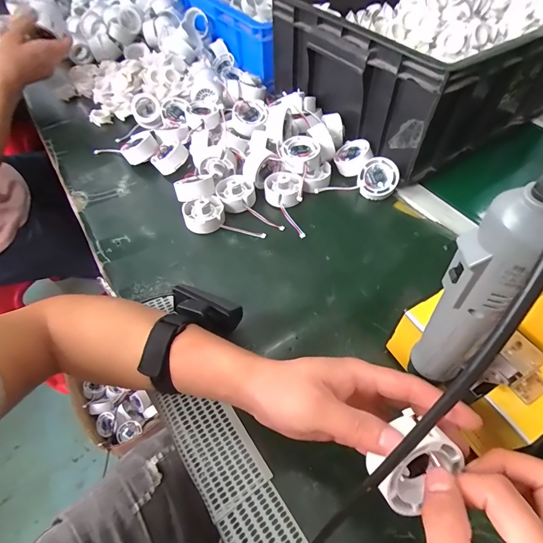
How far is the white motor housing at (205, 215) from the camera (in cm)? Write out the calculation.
Opposite edges: (182, 214), (225, 214)
Physical size ~ 5.8 cm
Size in pixels = 225 - 182 = 43 px
Focal length ~ 340 px
Depth = focal length * physical size / size in pixels = 340 * 5.8 / 43 = 45.9 cm
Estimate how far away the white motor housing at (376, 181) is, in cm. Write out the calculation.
Opposite edges: (378, 156), (378, 200)
Physical size ~ 6.4 cm
Size in pixels = 200 - 156 = 44 px
Depth = focal length * physical size / size in pixels = 340 * 6.4 / 44 = 49.5 cm
